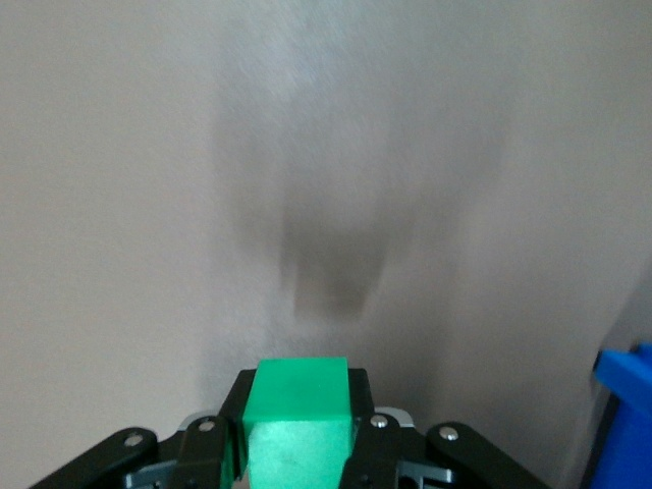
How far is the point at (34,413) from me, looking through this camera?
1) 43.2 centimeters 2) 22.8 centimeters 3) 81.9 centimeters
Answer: 2
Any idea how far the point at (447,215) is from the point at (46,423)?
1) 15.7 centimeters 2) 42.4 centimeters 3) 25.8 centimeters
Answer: 3
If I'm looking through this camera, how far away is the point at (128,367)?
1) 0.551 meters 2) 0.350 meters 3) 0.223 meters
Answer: 3
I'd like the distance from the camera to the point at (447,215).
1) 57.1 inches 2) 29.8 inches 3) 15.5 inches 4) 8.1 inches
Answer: 4
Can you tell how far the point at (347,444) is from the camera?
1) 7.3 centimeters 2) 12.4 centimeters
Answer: 2
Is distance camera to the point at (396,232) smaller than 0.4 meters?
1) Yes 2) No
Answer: 1
